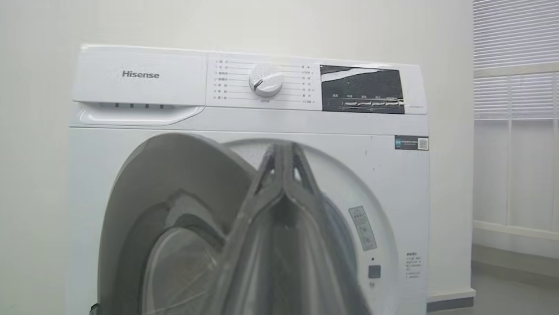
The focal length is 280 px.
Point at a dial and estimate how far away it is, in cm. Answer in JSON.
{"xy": [265, 77], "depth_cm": 47.0}
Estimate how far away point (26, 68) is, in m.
0.896
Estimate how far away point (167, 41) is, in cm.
97.8
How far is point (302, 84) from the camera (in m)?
0.493
